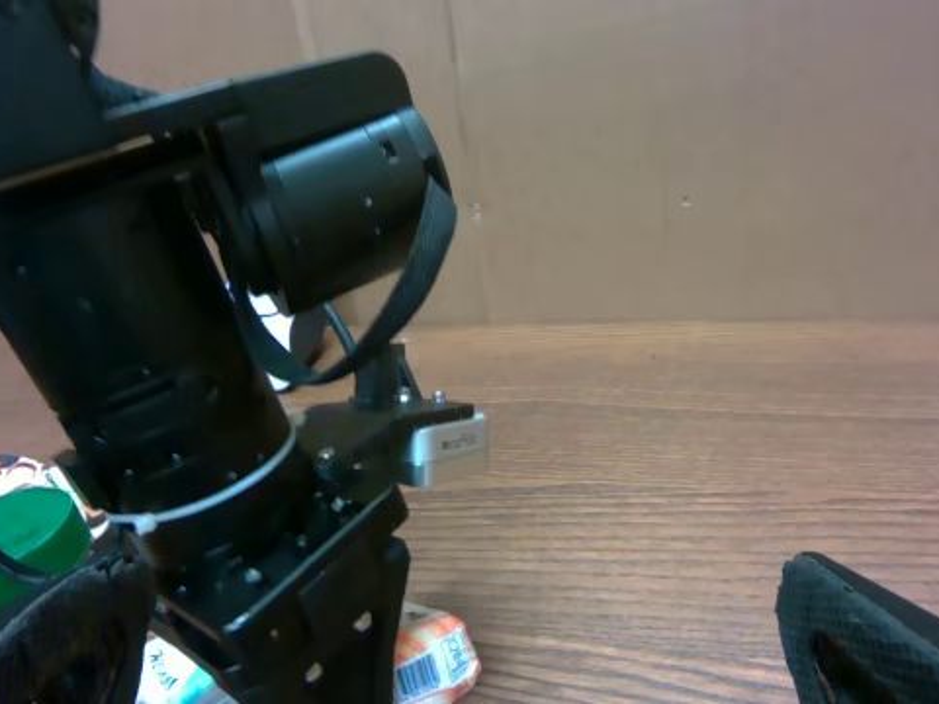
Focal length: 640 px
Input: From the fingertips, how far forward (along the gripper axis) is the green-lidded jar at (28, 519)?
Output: 16.3 centimetres
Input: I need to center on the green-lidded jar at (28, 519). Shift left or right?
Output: left
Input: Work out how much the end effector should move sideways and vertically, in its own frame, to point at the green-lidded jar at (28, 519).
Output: left by 21.3 centimetres and down by 12.5 centimetres
